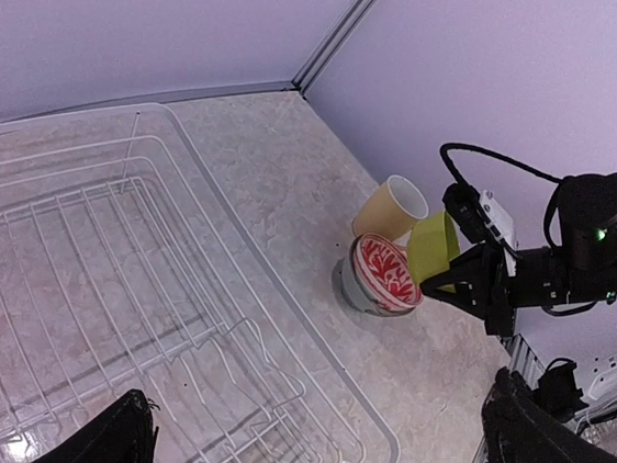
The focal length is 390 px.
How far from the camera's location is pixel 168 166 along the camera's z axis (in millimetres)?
474

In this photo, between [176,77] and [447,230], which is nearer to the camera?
[447,230]

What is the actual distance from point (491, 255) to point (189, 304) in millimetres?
302

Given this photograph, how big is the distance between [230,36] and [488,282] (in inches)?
20.46

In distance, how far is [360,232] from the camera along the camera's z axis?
0.596 meters

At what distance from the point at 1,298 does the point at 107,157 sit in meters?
0.220

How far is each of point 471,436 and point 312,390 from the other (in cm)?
28.8

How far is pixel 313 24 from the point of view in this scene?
68.1cm

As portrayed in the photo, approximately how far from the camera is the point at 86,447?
0.064 m

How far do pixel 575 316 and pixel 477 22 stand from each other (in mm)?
610

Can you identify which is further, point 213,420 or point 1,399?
point 213,420

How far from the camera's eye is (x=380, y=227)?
56.7 centimetres

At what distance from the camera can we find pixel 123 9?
379 mm

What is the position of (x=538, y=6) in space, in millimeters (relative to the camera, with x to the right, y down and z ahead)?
(397, -386, 508)

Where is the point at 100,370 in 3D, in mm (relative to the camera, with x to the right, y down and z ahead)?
(-186, 125, 298)

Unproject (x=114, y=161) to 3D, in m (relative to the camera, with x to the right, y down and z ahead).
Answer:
(-0.231, -0.081, 0.418)

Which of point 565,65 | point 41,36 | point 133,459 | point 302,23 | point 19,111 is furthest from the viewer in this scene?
point 302,23

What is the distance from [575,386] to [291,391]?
1.414 feet

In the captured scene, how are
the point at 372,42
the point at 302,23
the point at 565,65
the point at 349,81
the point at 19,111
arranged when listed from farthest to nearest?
the point at 349,81, the point at 372,42, the point at 302,23, the point at 565,65, the point at 19,111

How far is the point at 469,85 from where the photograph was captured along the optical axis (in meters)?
0.637

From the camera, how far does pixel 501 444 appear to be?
83 mm

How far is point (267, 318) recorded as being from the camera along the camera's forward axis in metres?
0.432

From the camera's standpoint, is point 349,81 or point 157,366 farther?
point 349,81
